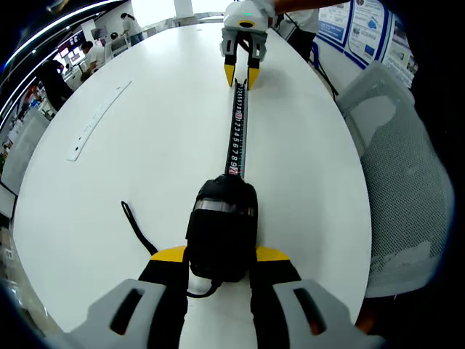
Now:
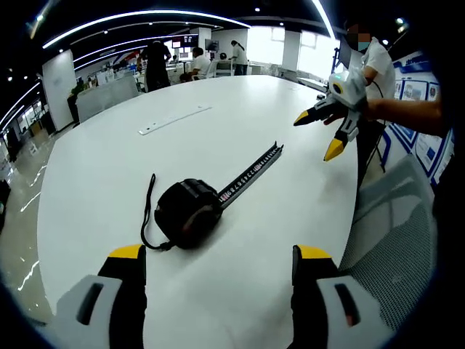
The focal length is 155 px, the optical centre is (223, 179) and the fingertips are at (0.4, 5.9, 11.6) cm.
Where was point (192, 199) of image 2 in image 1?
[235, 215]
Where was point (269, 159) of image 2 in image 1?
[243, 100]
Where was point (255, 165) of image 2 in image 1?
[235, 114]
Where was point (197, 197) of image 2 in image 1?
[236, 208]
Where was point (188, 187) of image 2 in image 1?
[218, 205]
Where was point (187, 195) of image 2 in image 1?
[227, 215]
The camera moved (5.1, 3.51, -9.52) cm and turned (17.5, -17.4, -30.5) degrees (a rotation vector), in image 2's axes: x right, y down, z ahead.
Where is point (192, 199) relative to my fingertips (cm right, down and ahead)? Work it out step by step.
Same point in image 1: (235, 215)
Lens distortion: small
Without the rotation = (235, 215) rotated by (-17.5, 17.4, 30.5) degrees = (249, 287)
Parallax in y = 287 - 199 = 88 px
Pixels from centre = 287 - 179 = 108 px
Depth = (focal length × move down - pixels from centre × move ahead) / parallax = (155 × 3.51 - 108 × (-9.52)) / 88 = (544.05 - (-1028.16)) / 88 = 1572.21 / 88 = 17.9 cm
Right of the camera ≈ -3.7 cm
Down from the camera ≈ 2.4 cm
Offset = (right, down, depth) - fingertips = (-3.7, 2.4, 17.9) - (0.4, 5.9, 11.6) = (-4.1, -3.5, 6.3) cm
Between the fingers? no
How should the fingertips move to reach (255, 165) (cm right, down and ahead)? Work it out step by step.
Same point in image 1: (235, 114)
Lens distortion: small
Without the rotation = (235, 114) rotated by (-17.5, 17.4, 30.5) degrees = (302, 187)
Parallax in x = 302 - 255 = 47 px
Pixels from centre = 302 - 223 = 79 px
Depth = (focal length × move right - pixels from centre × move ahead) / parallax = (155 × 5.1 - 79 × (-9.52)) / 47 = (790.5 - (-752.08)) / 47 = 1542.58 / 47 = 32.8 cm
Right of the camera = (x - centre x) × depth / focal length = (255 - 223) × 32.8 / 155 = 6.8 cm
Down from the camera = (y - centre y) × depth / focal length = (165 - 179) × 32.8 / 155 = -3.0 cm
Offset = (right, down, depth) - fingertips = (6.8, -3.0, 32.8) - (0.4, 5.9, 11.6) = (6.4, -8.9, 21.2) cm
Between the fingers? no
